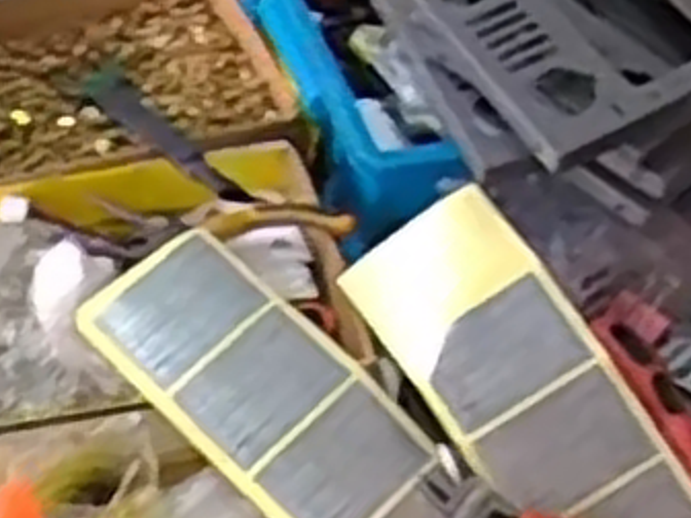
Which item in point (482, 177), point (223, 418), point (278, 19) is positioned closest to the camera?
point (223, 418)

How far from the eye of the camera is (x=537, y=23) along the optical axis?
723 mm

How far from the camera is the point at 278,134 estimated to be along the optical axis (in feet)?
2.66

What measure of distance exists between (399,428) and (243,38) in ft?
1.04

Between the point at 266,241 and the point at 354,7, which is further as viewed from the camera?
the point at 354,7

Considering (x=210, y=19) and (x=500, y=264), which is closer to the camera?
(x=500, y=264)

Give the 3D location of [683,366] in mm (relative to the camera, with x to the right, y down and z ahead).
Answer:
(171, 56, 739)

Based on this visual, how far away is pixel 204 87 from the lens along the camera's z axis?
870 millimetres

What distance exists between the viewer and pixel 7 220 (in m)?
0.75

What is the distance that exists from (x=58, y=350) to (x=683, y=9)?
14.12 inches

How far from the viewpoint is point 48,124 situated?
33.46 inches

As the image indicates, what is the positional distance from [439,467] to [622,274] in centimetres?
16.9

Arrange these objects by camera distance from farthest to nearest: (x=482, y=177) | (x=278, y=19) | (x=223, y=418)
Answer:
(x=278, y=19) > (x=482, y=177) > (x=223, y=418)

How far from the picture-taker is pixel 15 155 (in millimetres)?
826

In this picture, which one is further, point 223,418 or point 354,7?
point 354,7

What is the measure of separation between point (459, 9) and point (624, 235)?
15.3 centimetres

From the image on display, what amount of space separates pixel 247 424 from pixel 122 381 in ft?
0.21

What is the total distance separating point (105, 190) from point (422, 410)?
22.3 centimetres

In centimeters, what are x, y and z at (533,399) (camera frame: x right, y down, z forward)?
(8.9, 6.8, 68.5)

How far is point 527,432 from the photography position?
68.6 cm

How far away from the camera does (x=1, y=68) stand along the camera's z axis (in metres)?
0.88

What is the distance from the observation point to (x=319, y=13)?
0.88 metres

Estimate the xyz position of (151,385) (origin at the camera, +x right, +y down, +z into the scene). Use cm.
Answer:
(-9.2, 6.0, 66.4)
